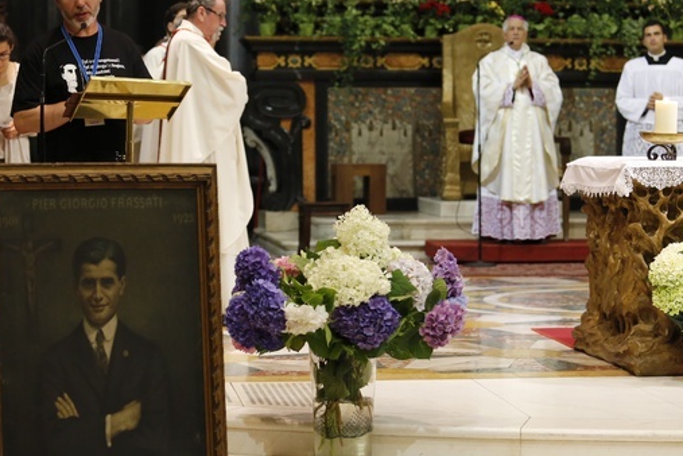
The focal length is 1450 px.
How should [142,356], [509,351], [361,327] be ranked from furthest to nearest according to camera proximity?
1. [509,351]
2. [361,327]
3. [142,356]

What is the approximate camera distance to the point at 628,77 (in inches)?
481

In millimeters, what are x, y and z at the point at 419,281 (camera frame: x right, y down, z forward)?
(263, 179, 4888)

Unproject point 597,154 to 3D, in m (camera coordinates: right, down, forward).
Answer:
(2.53, -0.73, 14.38)

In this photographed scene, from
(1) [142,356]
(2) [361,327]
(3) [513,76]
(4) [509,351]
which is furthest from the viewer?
(3) [513,76]

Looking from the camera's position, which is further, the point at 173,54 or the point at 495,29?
the point at 495,29

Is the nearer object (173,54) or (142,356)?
(142,356)

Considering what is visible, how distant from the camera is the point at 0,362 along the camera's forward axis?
3846mm

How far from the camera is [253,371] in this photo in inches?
261

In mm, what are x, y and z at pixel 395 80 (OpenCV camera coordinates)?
(522, -1430, 14028)

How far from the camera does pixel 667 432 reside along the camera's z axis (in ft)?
17.1

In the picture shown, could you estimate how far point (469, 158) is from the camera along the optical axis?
1369 centimetres

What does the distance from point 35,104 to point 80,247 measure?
157 cm

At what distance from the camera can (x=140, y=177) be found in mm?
4010

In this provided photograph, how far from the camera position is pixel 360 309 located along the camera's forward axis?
4728 millimetres

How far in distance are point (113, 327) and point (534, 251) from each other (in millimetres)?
8240

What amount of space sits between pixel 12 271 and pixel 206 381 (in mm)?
621

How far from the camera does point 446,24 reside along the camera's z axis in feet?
45.0

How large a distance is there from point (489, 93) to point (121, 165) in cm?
878

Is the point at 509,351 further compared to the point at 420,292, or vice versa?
the point at 509,351

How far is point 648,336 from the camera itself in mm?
6495

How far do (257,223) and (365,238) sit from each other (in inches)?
346

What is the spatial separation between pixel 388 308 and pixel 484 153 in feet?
25.7
